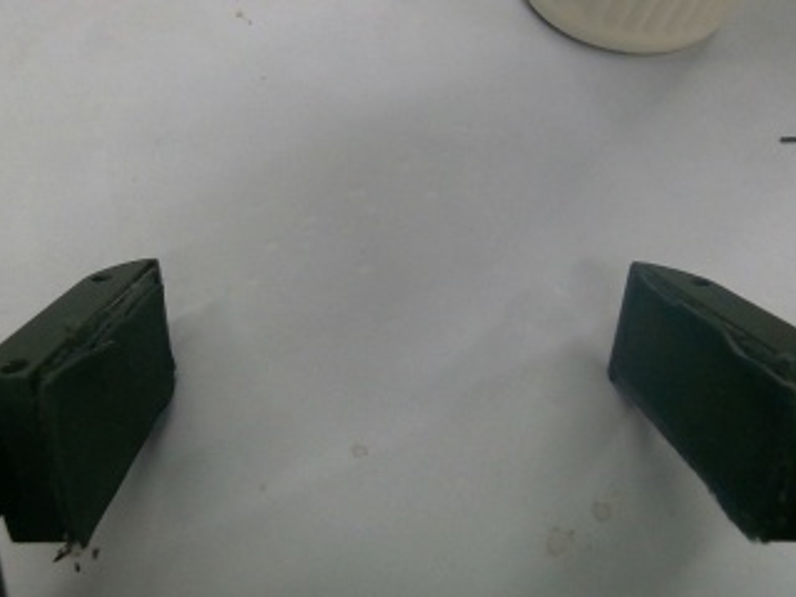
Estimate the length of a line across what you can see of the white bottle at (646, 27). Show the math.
Physical span ≈ 4.0 cm
Endpoints: (555, 27), (717, 27)
Span in pixels = 717 - 555 = 162 px
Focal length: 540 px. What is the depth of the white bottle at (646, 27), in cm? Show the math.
Depth = focal length * physical span / span in pixels = 540 * 4.0 / 162 = 13.3 cm
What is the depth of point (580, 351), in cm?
10.5
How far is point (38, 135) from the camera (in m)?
0.123
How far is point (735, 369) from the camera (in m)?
0.067
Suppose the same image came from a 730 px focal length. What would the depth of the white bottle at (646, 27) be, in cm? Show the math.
Depth = focal length * physical span / span in pixels = 730 * 4.0 / 162 = 18.0 cm
